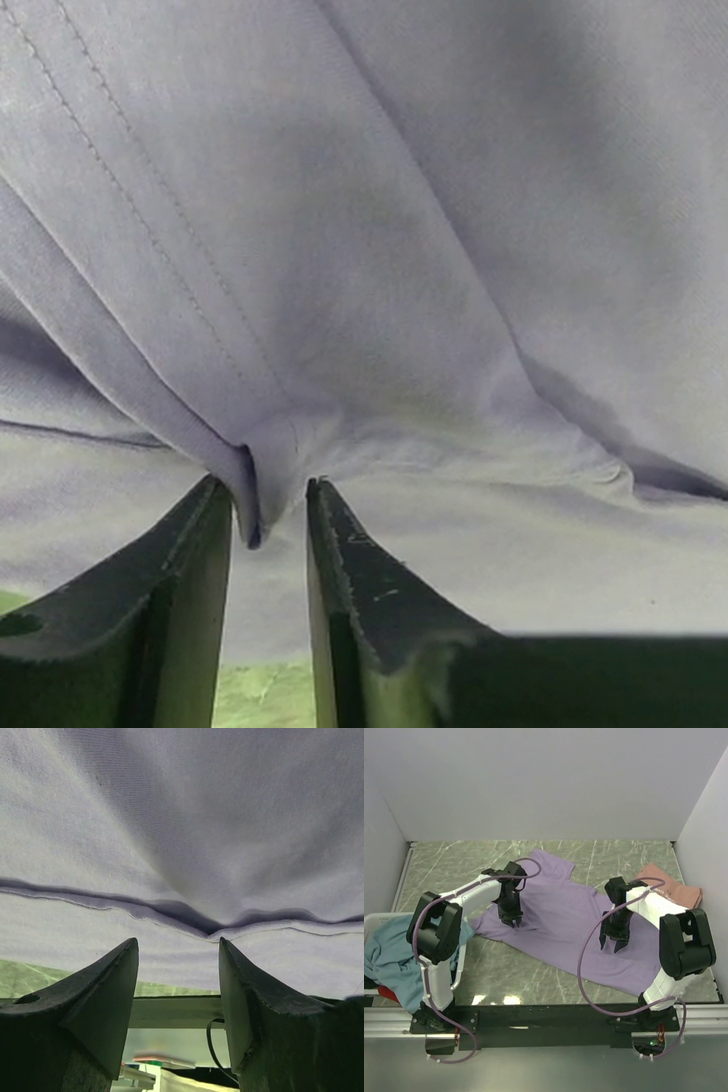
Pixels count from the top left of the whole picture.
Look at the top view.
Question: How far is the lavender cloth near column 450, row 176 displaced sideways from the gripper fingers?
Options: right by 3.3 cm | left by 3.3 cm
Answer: right by 3.3 cm

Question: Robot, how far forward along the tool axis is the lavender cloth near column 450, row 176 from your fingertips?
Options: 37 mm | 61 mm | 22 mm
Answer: 37 mm

